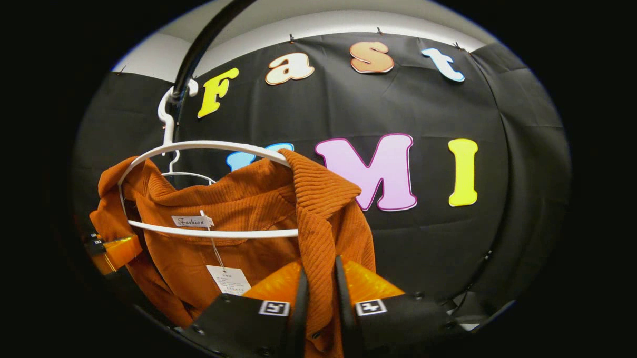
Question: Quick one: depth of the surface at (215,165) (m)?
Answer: 0.715

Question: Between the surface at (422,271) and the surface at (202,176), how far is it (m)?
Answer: 1.173

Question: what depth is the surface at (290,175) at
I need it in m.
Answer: 0.149

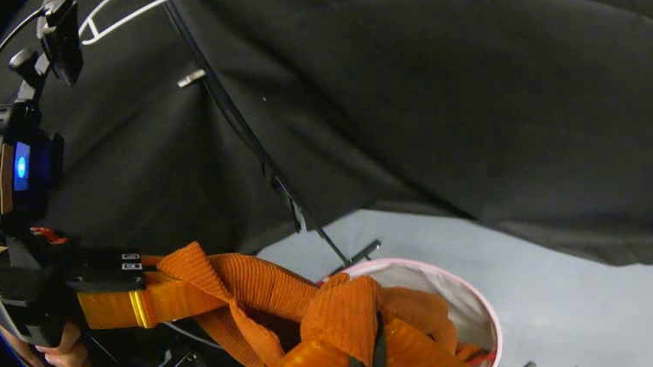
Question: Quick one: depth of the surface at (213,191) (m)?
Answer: 1.075

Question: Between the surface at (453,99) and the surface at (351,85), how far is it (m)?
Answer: 0.279

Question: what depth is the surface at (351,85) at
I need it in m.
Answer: 0.711

